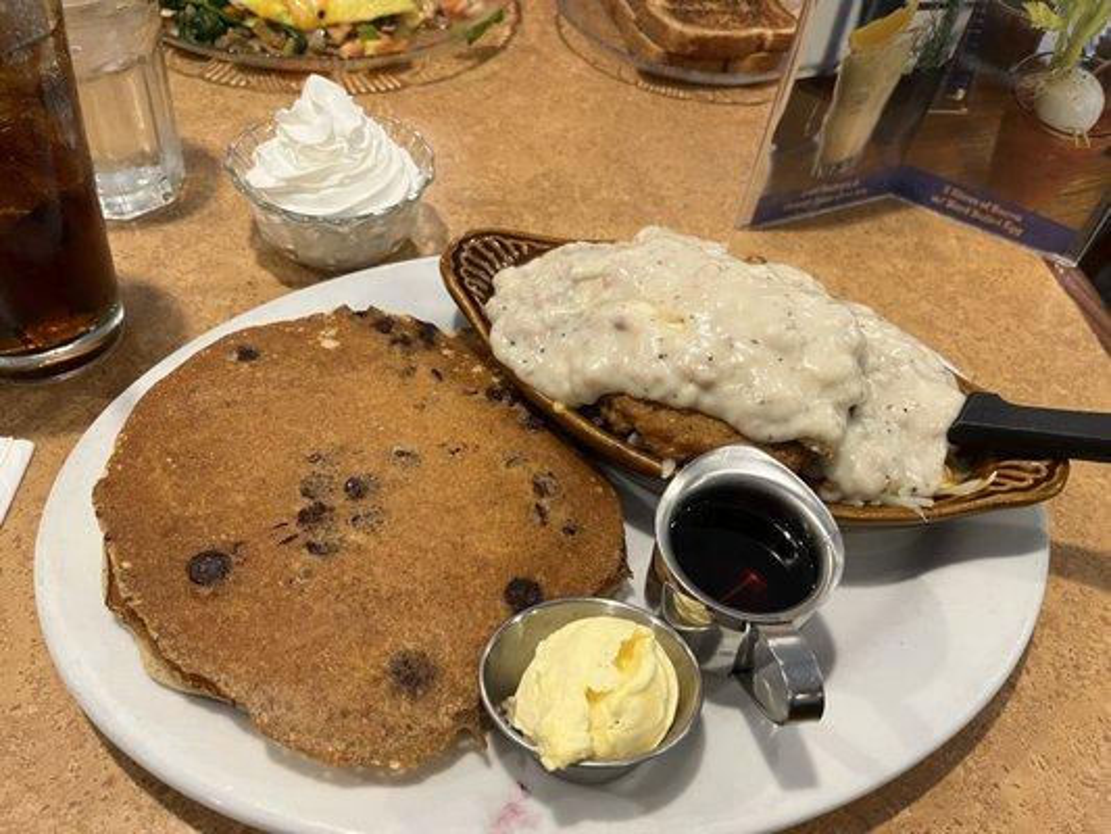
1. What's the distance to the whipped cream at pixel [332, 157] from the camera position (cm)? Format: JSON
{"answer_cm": 63.5}
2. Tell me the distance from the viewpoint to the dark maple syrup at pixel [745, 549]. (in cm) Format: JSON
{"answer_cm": 51.0}
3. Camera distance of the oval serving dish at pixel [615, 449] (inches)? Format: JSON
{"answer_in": 21.2}
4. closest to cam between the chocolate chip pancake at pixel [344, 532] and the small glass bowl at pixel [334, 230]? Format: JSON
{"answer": "chocolate chip pancake"}
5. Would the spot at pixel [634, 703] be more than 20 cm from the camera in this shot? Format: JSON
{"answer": true}
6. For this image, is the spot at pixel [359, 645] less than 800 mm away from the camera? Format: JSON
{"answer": true}
